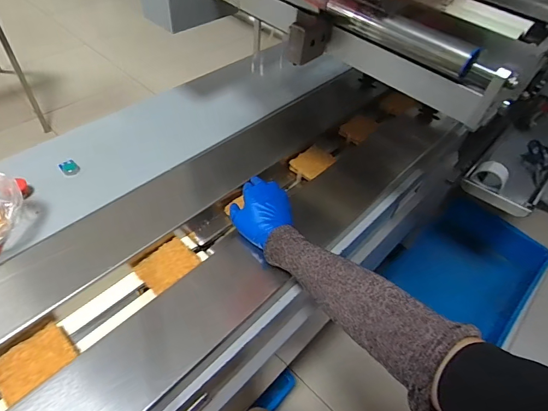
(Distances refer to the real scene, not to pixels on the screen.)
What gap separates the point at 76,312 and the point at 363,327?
435 mm

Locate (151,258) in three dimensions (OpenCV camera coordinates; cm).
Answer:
(-20.4, 8.8, 60.6)

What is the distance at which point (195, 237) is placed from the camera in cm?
66.2

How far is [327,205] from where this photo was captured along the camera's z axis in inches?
39.89

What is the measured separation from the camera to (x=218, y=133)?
1.137m

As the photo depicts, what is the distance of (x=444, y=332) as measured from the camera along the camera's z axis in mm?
342

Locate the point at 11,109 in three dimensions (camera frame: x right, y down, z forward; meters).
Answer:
(-1.601, -0.584, 2.200)

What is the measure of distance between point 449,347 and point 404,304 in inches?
2.62

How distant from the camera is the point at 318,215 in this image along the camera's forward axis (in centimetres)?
102.3

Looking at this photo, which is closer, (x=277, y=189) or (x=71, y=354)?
(x=71, y=354)

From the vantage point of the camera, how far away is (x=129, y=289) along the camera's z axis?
0.589m

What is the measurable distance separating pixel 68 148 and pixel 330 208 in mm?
654

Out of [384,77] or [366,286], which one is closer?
[366,286]

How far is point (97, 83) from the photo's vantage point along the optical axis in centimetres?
232.8

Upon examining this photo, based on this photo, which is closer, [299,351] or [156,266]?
[156,266]

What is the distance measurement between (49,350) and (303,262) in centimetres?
36.7

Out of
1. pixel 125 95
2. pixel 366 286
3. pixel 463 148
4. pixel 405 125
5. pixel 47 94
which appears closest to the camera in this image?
pixel 366 286

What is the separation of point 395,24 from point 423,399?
1.369 ft

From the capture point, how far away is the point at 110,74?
237.5 centimetres

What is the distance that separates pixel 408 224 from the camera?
4.970 feet

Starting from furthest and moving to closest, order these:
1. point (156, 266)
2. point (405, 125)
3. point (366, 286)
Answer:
point (405, 125), point (156, 266), point (366, 286)

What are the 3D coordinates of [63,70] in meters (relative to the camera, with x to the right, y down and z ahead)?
(-1.280, -0.817, 2.194)

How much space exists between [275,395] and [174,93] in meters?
1.022
